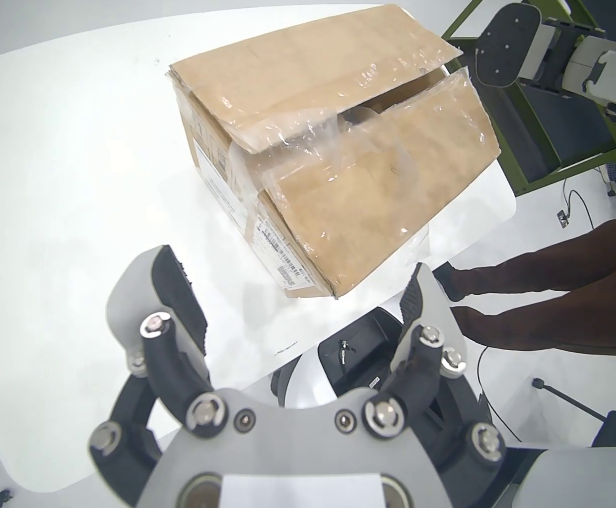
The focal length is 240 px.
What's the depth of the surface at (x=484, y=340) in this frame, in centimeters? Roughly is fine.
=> The depth of the surface at (x=484, y=340) is 91 centimeters.
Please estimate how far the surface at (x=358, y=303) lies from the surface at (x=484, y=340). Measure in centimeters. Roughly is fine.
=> The actual distance between the surface at (x=358, y=303) and the surface at (x=484, y=340) is close to 85 centimeters.
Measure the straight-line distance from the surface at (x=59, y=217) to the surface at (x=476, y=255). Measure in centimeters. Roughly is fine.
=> The distance from the surface at (x=59, y=217) to the surface at (x=476, y=255) is 171 centimeters.
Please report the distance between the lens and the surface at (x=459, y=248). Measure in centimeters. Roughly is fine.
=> The surface at (x=459, y=248) is at a depth of 46 centimeters.
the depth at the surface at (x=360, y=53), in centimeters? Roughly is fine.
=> The distance between the lens and the surface at (x=360, y=53) is 24 centimeters.
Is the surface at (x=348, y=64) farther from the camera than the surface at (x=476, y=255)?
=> Nope.
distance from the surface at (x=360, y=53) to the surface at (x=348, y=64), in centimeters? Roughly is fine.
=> distance from the surface at (x=360, y=53) to the surface at (x=348, y=64) is roughly 3 centimeters
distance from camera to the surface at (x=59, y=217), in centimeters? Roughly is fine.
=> The surface at (x=59, y=217) has a depth from the camera of 27 centimeters.
